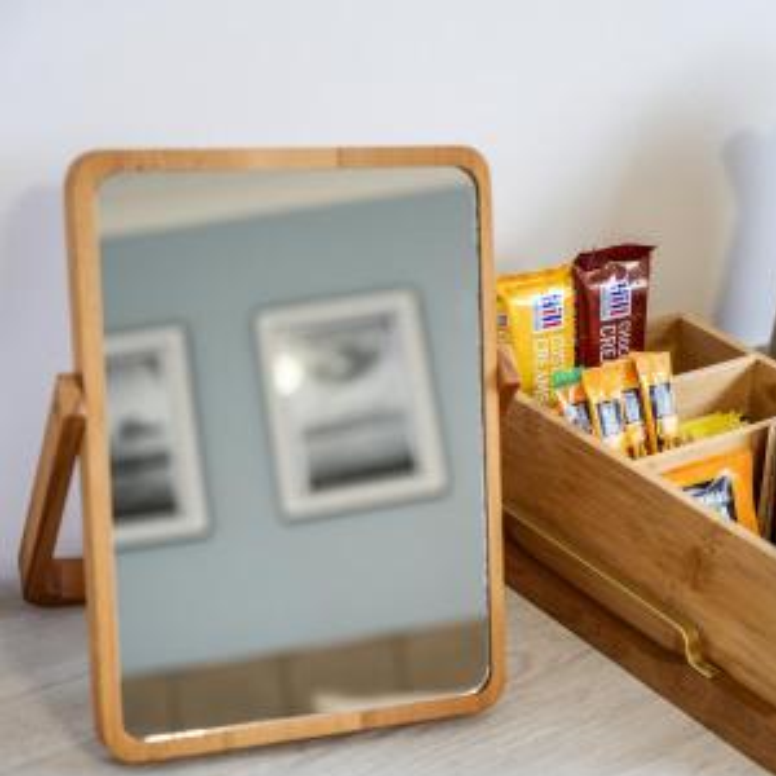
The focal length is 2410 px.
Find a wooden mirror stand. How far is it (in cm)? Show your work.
Location: (60, 482)
Opposite edges: (24, 528), (505, 347)
Size in the image = sqrt((505 - 24)^2 + (528 - 347)^2) = 514 px
Actual size ≈ 21.6 cm
Depth = focal length * actual size / size in the image = 2410 * 21.6 / 514 = 101.3 cm
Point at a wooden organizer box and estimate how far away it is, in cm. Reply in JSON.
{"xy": [751, 578], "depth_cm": 103.7}
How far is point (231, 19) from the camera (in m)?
1.063
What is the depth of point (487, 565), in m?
1.059
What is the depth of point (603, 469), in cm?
109.1
